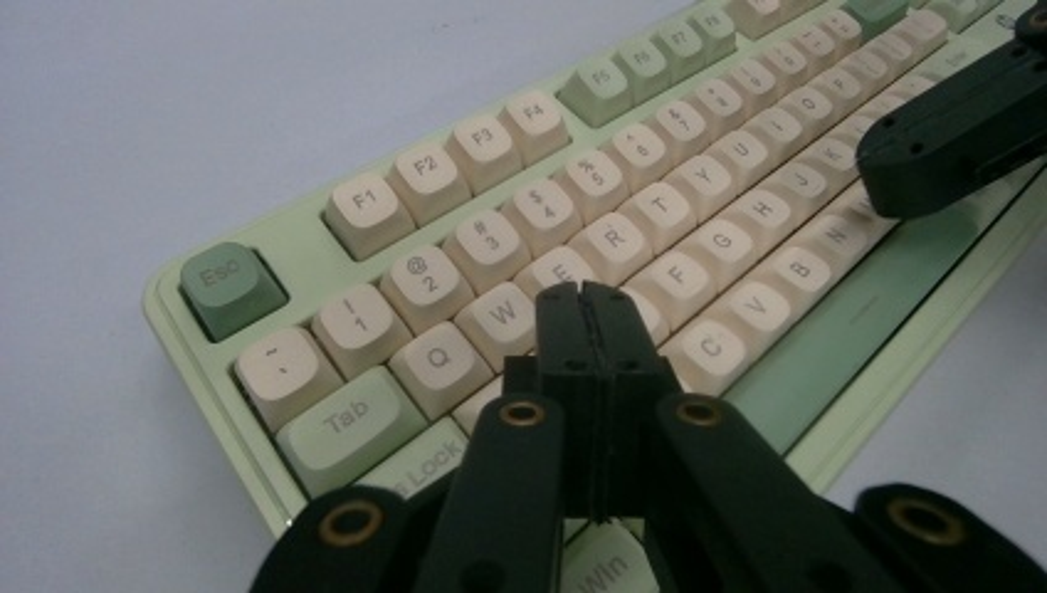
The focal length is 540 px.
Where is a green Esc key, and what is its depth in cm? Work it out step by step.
Location: (233, 295)
Opposite edges: (208, 250), (251, 323)
Span in the image = √((251 - 208)² + (323 - 250)²) = 85 px
Physical span ≈ 1.9 cm
Depth = focal length · physical span / span in the image = 540 · 1.9 / 85 = 12.1 cm
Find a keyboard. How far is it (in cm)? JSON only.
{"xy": [653, 176], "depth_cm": 15.9}
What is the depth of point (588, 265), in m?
0.140
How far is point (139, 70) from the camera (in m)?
0.220
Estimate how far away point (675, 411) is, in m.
0.070
